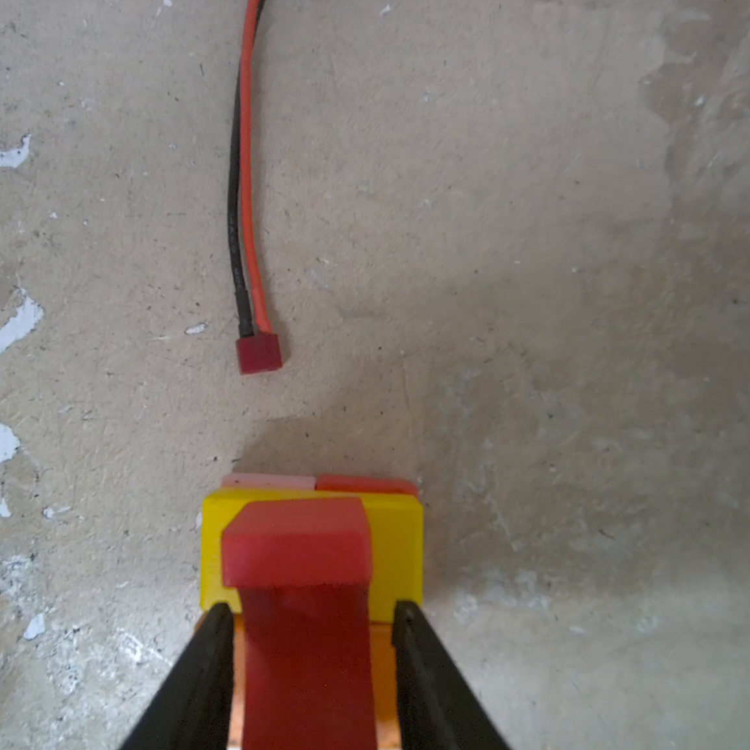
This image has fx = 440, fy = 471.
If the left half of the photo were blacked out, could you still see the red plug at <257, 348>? no
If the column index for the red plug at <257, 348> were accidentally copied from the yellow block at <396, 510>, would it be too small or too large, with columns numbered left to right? too large
